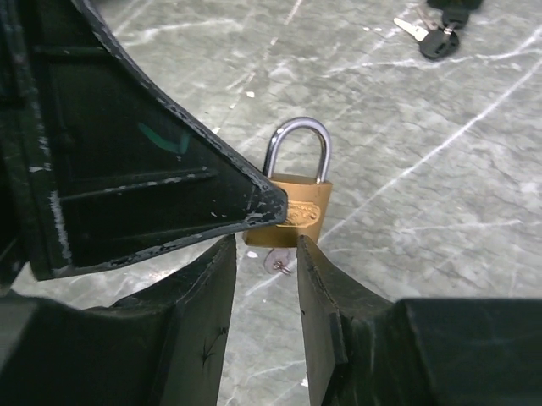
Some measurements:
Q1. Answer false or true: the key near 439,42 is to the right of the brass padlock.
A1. true

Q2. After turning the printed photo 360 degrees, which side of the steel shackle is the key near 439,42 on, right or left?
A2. right

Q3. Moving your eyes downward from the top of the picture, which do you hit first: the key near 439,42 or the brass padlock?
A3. the key

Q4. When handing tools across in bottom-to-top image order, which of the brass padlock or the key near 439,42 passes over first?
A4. the brass padlock

